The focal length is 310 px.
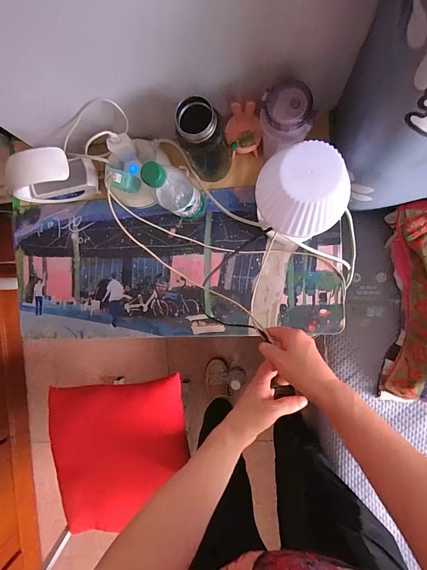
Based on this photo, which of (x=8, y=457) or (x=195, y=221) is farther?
(x=8, y=457)

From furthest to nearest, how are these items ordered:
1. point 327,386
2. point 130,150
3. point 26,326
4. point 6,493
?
1. point 6,493
2. point 26,326
3. point 130,150
4. point 327,386

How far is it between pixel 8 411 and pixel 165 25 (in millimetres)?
1418

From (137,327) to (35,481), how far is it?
1251 millimetres

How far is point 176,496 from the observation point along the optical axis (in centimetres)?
36.0

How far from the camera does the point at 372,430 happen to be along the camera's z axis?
13.02 inches

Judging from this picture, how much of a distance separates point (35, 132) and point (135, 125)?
22.0 centimetres

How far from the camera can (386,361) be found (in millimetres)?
701

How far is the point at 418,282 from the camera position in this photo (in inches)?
23.67

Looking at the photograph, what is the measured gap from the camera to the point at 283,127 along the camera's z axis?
47.8 centimetres

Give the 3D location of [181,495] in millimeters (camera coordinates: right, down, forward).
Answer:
(-37, 246, 361)

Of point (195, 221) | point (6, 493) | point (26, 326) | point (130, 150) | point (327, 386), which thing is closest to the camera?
point (327, 386)

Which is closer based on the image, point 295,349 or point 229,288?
point 295,349

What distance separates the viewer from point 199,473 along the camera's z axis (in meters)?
0.38

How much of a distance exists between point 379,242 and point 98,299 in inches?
24.54

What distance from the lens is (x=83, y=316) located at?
26.60 inches

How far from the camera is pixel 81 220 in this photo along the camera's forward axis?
0.67m

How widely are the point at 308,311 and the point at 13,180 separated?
592 millimetres

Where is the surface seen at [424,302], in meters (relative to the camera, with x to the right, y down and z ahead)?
(0.408, 0.034, 0.595)

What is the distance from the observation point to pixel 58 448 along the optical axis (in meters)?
0.90

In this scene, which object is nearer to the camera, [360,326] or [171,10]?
[171,10]

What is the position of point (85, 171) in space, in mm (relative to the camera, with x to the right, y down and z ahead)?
(-248, -220, 597)

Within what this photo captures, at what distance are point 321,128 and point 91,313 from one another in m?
0.60
